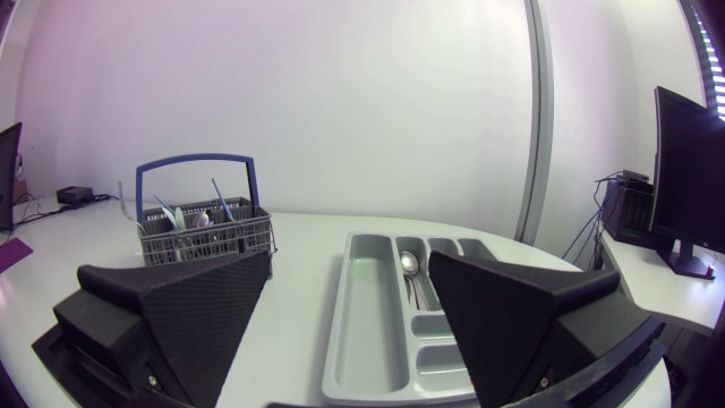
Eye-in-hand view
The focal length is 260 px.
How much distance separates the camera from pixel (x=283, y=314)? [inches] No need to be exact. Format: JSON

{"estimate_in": 13}

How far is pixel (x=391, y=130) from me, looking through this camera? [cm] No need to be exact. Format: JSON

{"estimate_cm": 77}

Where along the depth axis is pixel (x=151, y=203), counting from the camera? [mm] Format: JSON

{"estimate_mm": 761}

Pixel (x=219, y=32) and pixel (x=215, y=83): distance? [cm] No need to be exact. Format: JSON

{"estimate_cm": 19}

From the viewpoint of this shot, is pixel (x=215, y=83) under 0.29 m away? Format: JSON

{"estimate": false}

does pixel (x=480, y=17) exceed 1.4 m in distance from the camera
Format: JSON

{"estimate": false}

